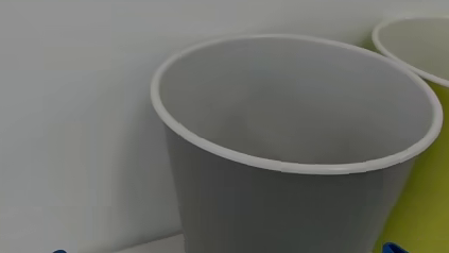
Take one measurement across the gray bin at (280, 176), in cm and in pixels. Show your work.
True span ≈ 17.9 cm
Edges: (161, 118), (377, 236)
Apparent span = sqrt((377 - 161)^2 + (236 - 118)^2) = 246 px
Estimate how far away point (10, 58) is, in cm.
32.1
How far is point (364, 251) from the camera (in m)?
0.317
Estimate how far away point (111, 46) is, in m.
0.347
